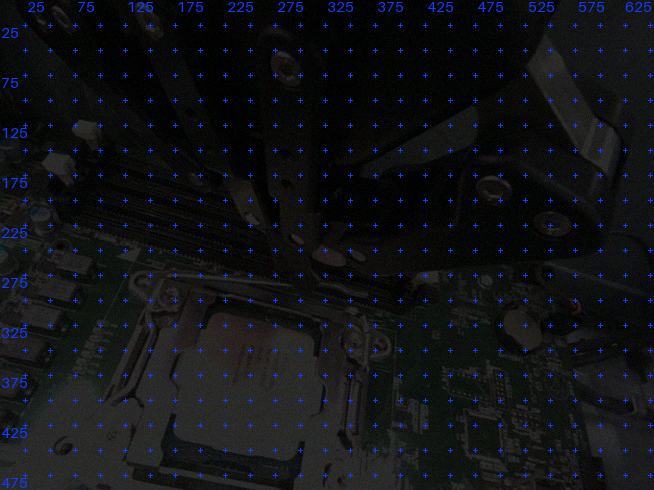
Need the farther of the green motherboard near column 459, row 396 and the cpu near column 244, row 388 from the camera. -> the green motherboard
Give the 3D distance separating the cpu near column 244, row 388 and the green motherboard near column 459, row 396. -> 3.4 inches
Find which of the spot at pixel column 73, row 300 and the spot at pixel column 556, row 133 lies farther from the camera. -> the spot at pixel column 73, row 300
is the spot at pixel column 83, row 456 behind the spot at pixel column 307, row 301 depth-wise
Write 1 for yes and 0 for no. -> 0
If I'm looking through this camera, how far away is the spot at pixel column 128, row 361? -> 5.1 inches
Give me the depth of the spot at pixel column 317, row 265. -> 5.6 inches
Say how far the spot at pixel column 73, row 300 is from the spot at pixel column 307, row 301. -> 3.3 inches
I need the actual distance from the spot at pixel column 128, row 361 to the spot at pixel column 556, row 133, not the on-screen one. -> 5.2 inches
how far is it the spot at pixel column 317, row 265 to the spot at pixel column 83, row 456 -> 3.5 inches
